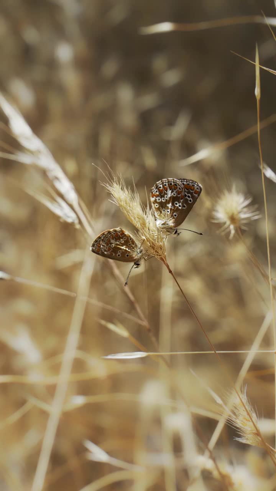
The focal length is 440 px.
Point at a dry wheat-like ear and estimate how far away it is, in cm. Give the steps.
Position in the image: (138, 217)
Opposite edges: (111, 177), (165, 260)
Size in pixels = √((165 - 111)² + (260 - 177)²) = 99 px
Real size ≈ 2.6 cm
Depth = focal length × real size / size in pixels = 440 × 2.6 / 99 = 11.6 cm
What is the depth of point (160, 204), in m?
0.121
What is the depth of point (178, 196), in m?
0.116
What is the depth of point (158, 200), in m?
0.120
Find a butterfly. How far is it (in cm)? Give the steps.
Position in the image: (118, 247)
Opposite edges: (96, 237), (141, 258)
Size in pixels = √((141 - 96)² + (258 - 237)²) = 50 px
Real size ≈ 1.3 cm
Depth = focal length × real size / size in pixels = 440 × 1.3 / 50 = 11.4 cm
